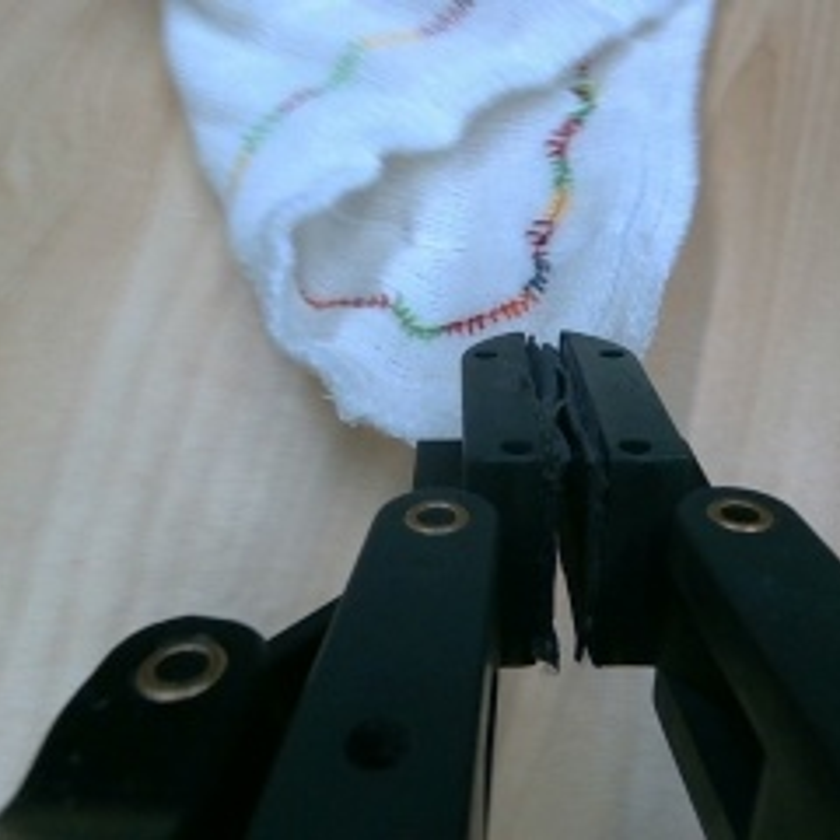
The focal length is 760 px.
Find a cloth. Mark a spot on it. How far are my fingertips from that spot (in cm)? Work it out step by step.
Where the fingertips would meet: at (558, 434), depth ~ 11.2 cm
Cloth: at (446, 145), depth ~ 14.9 cm
Forward = object depth - fingertip depth = 14.9 - 11.2 = 3.7 cm
Right of the fingertips ~ -1.9 cm
Down from the fingertips ~ -5.6 cm
Distance = sqrt(forward**2 + right**2 + down**2) = sqrt(3.7**2 + (-1.9)**2 + (-5.6)**2) = 7.0 cm
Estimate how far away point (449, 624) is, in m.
0.063
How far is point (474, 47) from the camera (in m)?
0.161
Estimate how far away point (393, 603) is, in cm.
6.5
